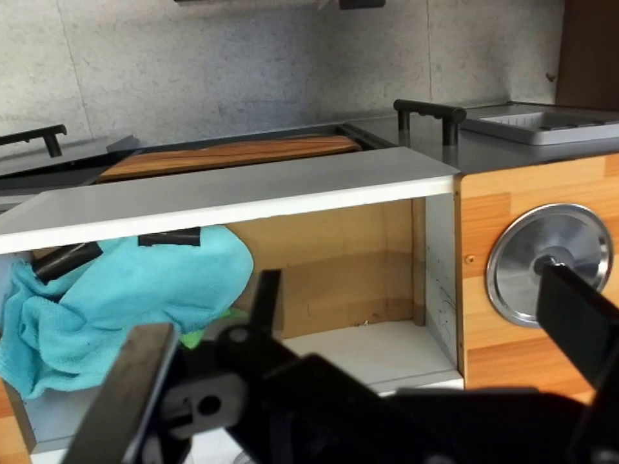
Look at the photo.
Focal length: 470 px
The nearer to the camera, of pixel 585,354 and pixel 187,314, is pixel 585,354.
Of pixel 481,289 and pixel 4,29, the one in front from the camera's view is pixel 481,289.
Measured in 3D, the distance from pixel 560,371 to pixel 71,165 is 65.0 centimetres.
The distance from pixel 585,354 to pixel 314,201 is 22.7 centimetres.
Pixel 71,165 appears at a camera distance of 67.9 centimetres.
